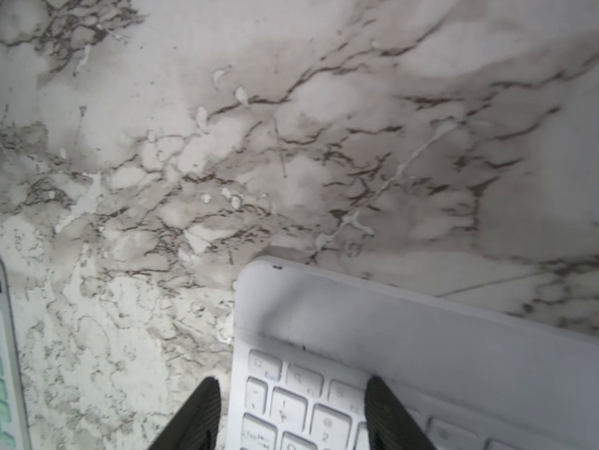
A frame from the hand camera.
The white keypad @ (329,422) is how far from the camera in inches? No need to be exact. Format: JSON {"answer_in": 4}
